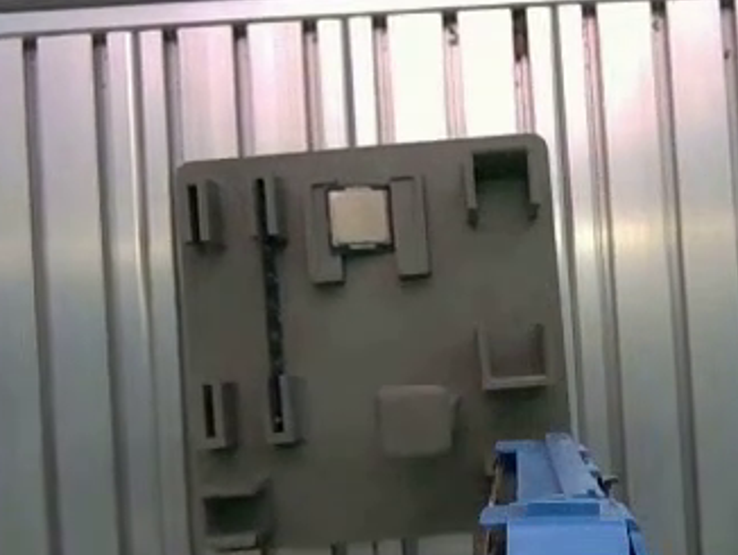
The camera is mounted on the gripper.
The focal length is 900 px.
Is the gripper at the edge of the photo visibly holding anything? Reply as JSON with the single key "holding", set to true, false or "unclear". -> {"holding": "unclear"}
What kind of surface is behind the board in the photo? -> Grooved, shiny metal
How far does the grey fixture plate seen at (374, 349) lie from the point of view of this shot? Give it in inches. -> 19.7 inches
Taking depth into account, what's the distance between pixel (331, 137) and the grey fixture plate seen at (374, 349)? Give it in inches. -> 4.9 inches
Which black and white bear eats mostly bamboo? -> Giant panda
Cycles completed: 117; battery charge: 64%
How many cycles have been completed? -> 117 cycles
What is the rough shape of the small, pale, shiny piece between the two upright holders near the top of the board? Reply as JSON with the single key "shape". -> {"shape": "square"}
